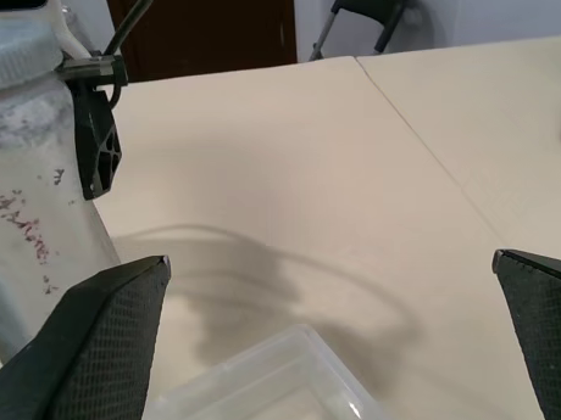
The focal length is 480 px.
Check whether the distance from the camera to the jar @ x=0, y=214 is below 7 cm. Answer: No
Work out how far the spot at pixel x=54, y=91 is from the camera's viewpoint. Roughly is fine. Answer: The z-distance from the camera to the spot at pixel x=54, y=91 is 15 cm.
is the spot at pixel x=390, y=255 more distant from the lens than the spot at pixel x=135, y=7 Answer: Yes
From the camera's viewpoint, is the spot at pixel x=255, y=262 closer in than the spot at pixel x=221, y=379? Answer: No
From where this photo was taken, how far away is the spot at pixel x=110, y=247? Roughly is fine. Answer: The distance from the camera to the spot at pixel x=110, y=247 is 20 cm.
